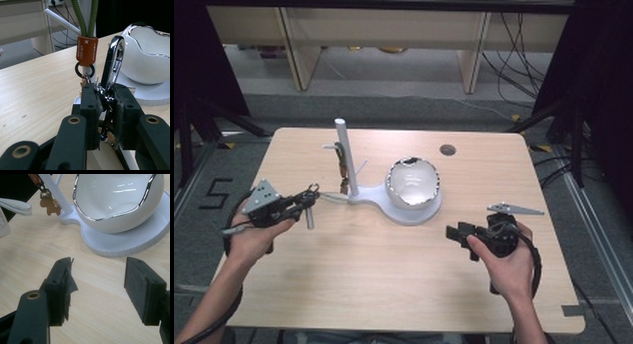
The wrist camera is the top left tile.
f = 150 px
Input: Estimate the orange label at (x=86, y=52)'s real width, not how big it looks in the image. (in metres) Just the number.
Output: 0.024
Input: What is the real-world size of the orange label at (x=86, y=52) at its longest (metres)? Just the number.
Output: 0.036
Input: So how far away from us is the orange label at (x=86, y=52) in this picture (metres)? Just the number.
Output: 0.184
